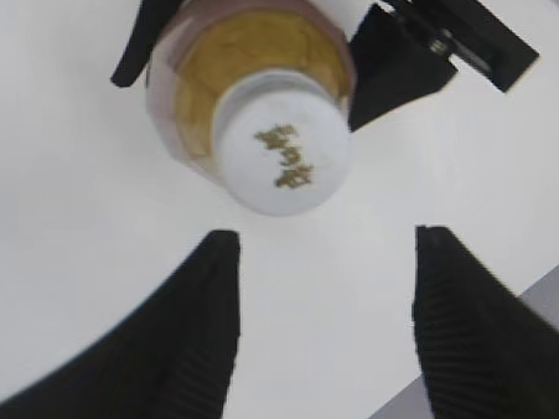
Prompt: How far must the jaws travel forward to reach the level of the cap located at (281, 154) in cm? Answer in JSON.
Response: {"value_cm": 3.3}

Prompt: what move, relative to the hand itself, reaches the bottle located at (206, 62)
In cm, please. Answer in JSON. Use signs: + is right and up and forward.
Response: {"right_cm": -3.6, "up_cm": 2.2, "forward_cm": 7.9}

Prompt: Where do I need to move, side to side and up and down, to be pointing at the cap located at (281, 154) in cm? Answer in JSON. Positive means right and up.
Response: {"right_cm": -1.1, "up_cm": 1.2}

